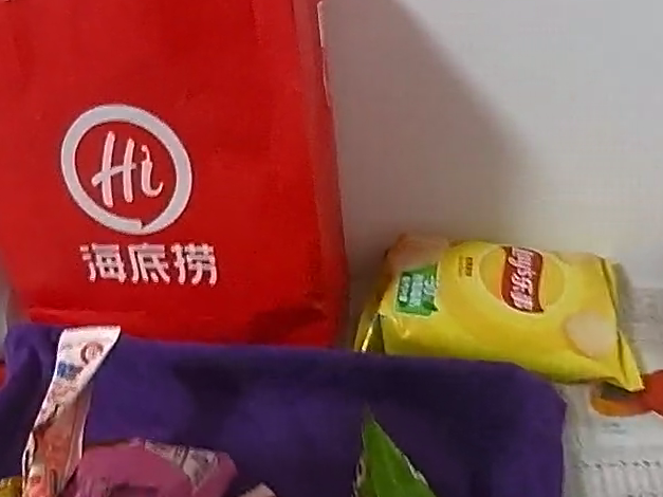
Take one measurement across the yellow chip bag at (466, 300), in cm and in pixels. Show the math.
Real size ≈ 17.3 cm
Edges: (377, 284), (626, 329)
Size in pixels = √((626 − 377)² + (329 − 284)²) = 253 px
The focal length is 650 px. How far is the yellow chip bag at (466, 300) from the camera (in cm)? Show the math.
Depth = focal length × real size ÷ size in pixels = 650 × 17.3 ÷ 253 = 44.4 cm
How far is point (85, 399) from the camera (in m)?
0.32
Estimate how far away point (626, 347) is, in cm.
41.1
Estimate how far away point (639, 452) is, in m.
0.37
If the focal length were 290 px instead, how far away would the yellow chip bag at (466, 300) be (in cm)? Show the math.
Depth = focal length × real size ÷ size in pixels = 290 × 17.3 ÷ 253 = 19.8 cm
